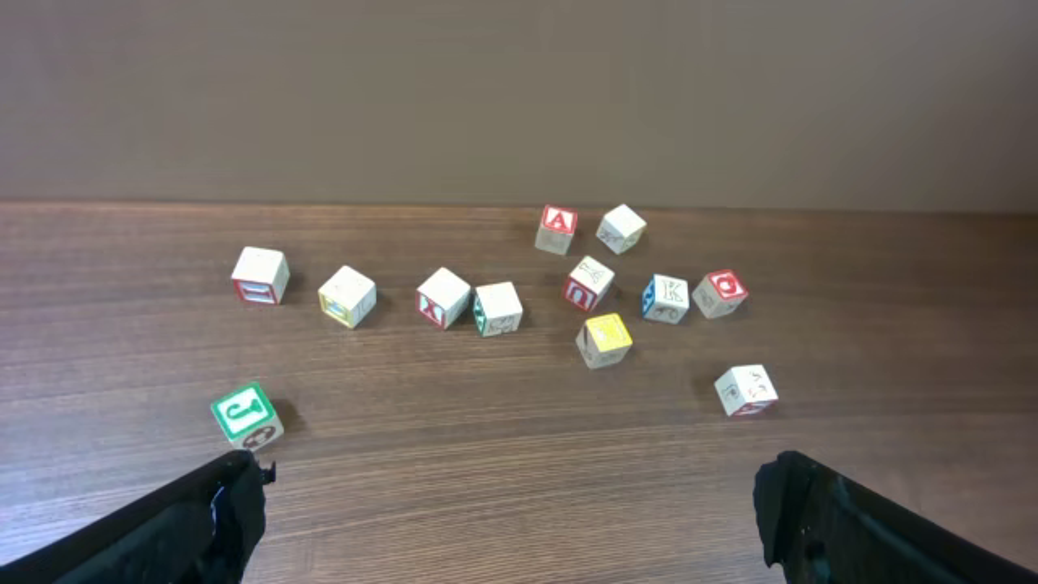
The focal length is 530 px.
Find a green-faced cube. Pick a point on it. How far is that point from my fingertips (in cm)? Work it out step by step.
Where the fingertips would meet: at (514, 479), depth ≈ 9.5 cm
Green-faced cube: at (245, 416), depth ≈ 32.7 cm
Ahead = object depth - fingertip depth = 32.7 - 9.5 = 23.2 cm
Right of the fingertips ≈ -17.0 cm
Down from the fingertips ≈ 4.3 cm
Total distance = √(ahead² + right² + down²) = √(23.2² + (-17.0)² + 4.3²) = 29.1 cm
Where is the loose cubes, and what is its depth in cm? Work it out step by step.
Pixel: (605, 338)
Edges: (592, 318), (615, 363)
Apparent span = √((615 - 592)² + (363 - 318)²) = 51 px
Actual span ≈ 4.1 cm
Depth = focal length × actual span / apparent span = 530 × 4.1 / 51 = 42.6 cm
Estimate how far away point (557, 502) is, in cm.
35.7
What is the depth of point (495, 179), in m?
0.49
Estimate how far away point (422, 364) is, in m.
0.40
